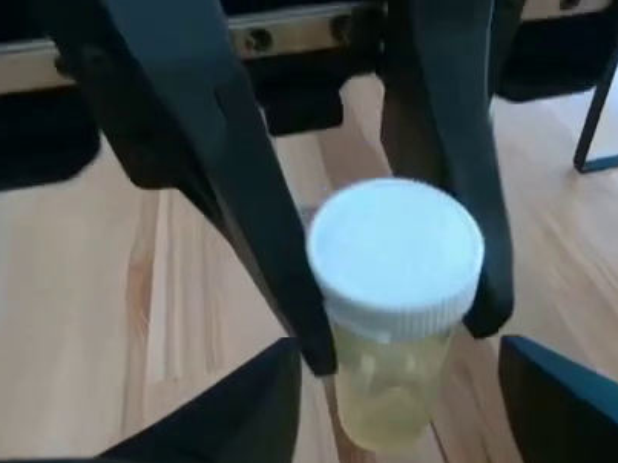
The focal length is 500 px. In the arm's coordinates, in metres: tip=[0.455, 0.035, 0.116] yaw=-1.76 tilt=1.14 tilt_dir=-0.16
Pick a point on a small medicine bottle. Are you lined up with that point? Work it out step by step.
Small medicine bottle: pixel (397, 239)
Where the gripper would land, going straight down: (409, 355)
Error right in the image ≈ -0.002 m
Error up in the image ≈ -0.005 m, ignoring height (the point only appears above the landing spot because of the viewpoint)
Image right, in the arm's axes = (cos(yaw), sin(yaw)) = (cos(-1.76), sin(-1.76)) = (-0.188, -0.982)
Image up, in the arm's axes = (-sin(yaw), cos(yaw)) = (0.982, -0.188)
Move = error right × image right + error up × image up = -0.002 × (-0.188, -0.982) + (-0.005) × (0.982, -0.188) = (-0.005, 0.003) m
Goal = tip + move = (0.455, 0.035) + (-0.005, 0.003) = (0.450, 0.038) m
Length of the move = √((-0.005)² + 0.003²) = 0.006 m
Lined up (within 0.02 m)? 0.006 < 0.02, so yes
